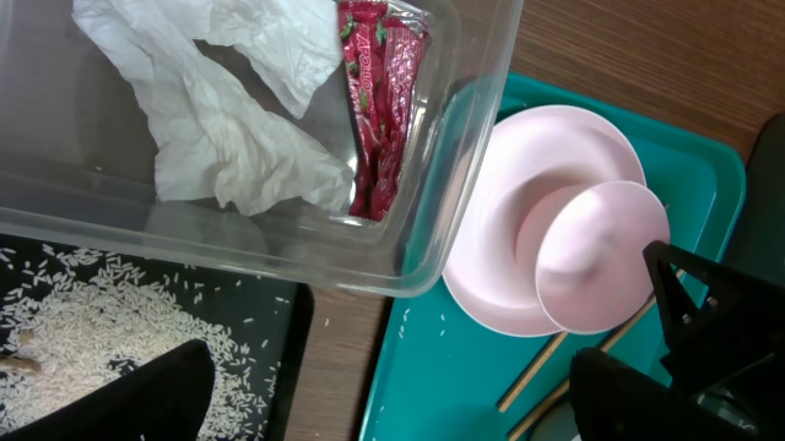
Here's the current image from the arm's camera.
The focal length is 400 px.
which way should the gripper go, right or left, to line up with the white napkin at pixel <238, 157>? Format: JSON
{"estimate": "left"}
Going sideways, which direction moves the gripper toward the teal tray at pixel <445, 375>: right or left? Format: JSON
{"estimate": "right"}
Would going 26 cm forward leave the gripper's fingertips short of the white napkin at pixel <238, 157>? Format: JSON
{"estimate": false}
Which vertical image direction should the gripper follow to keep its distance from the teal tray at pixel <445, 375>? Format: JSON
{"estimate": "up"}
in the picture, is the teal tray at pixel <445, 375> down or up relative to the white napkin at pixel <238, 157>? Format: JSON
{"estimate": "down"}
